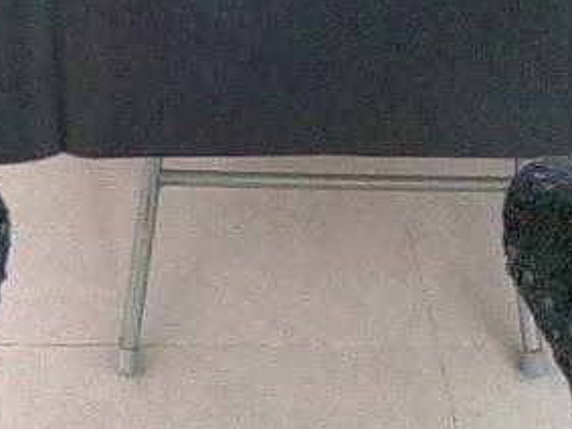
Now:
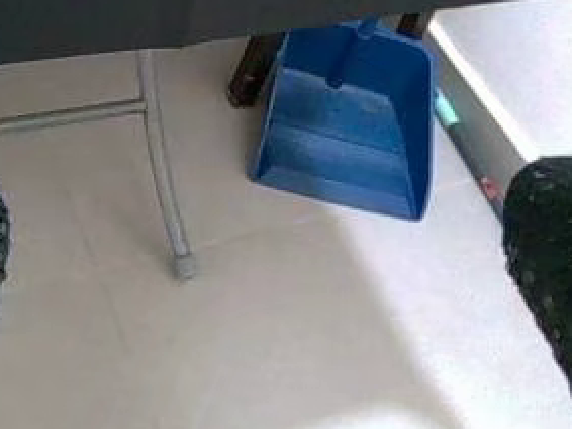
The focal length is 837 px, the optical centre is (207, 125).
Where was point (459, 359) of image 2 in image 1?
out of view
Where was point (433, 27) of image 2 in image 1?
out of view
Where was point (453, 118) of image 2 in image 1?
out of view
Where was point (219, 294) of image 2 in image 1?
hidden
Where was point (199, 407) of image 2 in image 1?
out of view
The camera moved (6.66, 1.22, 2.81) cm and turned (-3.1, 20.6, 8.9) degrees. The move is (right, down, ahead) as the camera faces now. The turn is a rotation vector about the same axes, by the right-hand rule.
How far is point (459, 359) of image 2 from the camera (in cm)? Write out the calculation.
Match in image 1: out of view, so can't triangulate
Depth ≈ 101.6 cm
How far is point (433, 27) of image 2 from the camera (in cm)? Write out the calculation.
Match in image 1: out of view, so can't triangulate
Depth ≈ 112.5 cm
